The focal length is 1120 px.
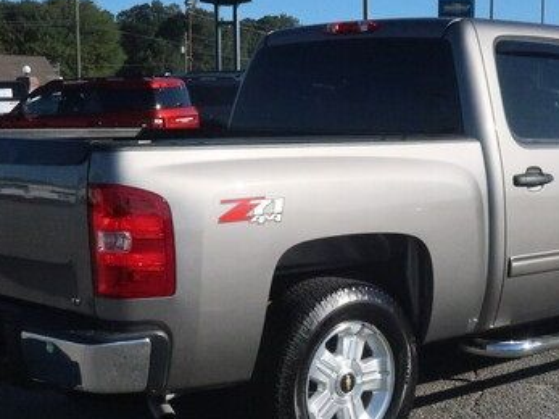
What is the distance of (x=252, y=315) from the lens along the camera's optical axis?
429 cm

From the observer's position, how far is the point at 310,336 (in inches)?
175

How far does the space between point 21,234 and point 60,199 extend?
12.3 inches

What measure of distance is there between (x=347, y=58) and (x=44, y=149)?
2.11 metres

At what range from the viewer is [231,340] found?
4258 mm

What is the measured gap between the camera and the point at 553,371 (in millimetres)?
6343

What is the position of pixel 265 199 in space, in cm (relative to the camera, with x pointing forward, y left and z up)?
(426, 5, 4)

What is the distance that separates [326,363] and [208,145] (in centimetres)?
106

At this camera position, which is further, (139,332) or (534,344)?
(534,344)

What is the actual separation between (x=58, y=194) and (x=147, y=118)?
14.8m

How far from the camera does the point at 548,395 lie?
5871 mm

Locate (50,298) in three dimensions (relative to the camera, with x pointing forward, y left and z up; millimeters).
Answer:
(4285, 863, -339)

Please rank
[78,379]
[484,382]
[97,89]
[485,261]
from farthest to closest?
[97,89], [484,382], [485,261], [78,379]

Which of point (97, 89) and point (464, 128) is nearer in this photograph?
point (464, 128)

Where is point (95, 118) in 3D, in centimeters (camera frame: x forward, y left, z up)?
(1908, 306, 151)

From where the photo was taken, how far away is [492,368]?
6.45 m

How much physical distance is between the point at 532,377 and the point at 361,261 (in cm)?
188

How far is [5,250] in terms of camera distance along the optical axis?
444 centimetres

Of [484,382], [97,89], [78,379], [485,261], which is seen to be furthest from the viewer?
[97,89]

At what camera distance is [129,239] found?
158 inches

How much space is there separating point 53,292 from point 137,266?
0.44 metres

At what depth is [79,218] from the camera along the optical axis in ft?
13.3

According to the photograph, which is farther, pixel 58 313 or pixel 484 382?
pixel 484 382
